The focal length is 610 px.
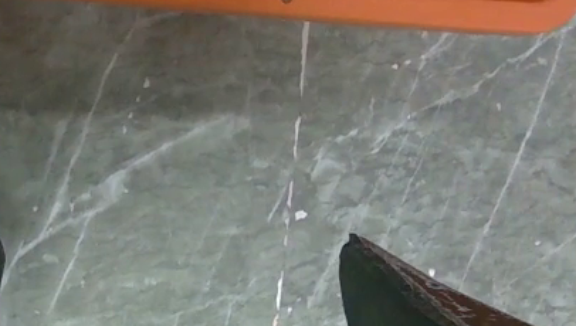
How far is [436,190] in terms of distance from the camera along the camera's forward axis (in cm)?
44.7

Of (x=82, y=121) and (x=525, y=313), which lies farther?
(x=525, y=313)

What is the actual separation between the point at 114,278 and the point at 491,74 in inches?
12.02

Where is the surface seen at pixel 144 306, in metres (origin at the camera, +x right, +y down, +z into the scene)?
(-0.085, 0.085, 0.351)

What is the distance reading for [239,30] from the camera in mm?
378

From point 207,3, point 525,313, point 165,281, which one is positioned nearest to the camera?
point 207,3

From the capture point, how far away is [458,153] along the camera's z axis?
456 mm

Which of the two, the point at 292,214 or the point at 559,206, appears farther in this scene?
the point at 559,206

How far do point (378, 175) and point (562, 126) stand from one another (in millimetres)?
170

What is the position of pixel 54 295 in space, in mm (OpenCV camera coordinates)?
(-131, 74, 327)

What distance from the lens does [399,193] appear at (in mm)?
433

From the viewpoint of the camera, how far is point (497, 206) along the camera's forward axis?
472mm

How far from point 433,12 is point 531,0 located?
82mm

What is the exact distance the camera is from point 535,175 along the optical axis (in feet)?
1.60

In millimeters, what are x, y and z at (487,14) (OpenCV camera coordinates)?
(98, -74, 325)

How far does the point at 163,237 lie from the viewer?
1.168 ft

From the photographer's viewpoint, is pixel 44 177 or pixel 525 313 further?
pixel 525 313

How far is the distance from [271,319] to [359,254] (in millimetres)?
267

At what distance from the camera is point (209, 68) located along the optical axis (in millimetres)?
369

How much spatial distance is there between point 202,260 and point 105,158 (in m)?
0.09

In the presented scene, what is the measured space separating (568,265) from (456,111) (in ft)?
0.52

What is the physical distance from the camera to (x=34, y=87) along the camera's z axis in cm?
32.2

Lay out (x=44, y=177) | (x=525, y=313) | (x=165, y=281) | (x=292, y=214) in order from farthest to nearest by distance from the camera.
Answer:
(x=525, y=313)
(x=292, y=214)
(x=165, y=281)
(x=44, y=177)
